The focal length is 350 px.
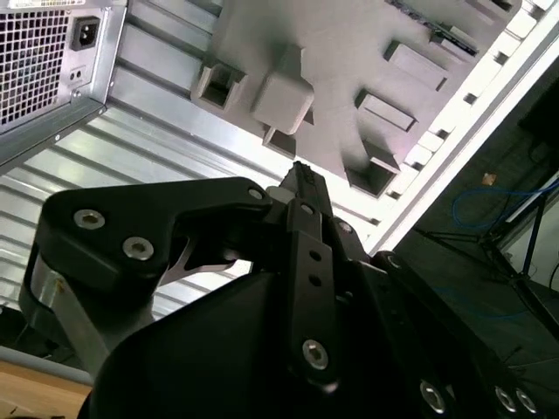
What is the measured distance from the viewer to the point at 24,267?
0.459 meters

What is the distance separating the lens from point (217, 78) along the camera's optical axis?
306mm

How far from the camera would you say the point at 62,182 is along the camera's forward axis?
15.34 inches

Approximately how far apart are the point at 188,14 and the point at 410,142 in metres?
0.237

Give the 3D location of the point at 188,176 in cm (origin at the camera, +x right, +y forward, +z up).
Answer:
(-9.9, 38.1, 3.3)

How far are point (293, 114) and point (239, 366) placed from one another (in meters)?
0.154

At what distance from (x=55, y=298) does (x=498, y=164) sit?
1413mm

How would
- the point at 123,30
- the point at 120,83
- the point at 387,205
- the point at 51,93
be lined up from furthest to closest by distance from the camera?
the point at 387,205 → the point at 120,83 → the point at 123,30 → the point at 51,93

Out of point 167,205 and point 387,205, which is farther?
point 387,205

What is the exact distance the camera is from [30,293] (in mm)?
82

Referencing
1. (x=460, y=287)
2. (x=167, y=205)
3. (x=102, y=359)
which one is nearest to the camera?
(x=102, y=359)

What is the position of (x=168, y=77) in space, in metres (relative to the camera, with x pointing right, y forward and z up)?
(-0.104, 0.326, 0.122)

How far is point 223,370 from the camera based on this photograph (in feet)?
0.204

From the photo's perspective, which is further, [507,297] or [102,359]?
[507,297]

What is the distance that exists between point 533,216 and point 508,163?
197mm

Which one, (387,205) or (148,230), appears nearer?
(148,230)

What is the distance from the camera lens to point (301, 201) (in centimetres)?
12.6

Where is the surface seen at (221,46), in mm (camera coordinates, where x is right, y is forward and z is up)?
(-51, 305, 142)

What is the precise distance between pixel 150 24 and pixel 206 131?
0.106 metres

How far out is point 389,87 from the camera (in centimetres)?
31.6

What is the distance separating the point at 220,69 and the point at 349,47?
115 millimetres

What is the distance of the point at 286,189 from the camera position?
0.468 feet

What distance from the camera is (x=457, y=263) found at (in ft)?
4.673
